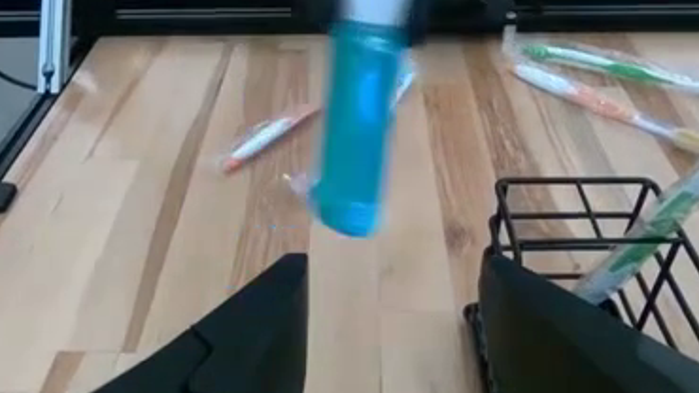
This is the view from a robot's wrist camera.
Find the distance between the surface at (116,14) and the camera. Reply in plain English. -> I'd say 61.1 cm.
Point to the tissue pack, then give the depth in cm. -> I'd need a view that shows the tissue pack, and this one doesn't.
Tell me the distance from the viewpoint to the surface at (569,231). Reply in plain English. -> The camera is 40.3 cm from the surface at (569,231).
